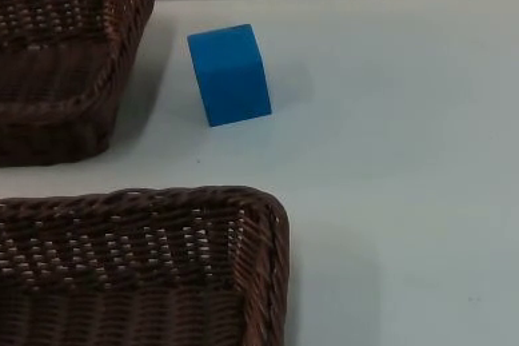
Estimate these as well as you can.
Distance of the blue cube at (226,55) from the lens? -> 59.0 cm
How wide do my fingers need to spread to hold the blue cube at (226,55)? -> 4.8 cm
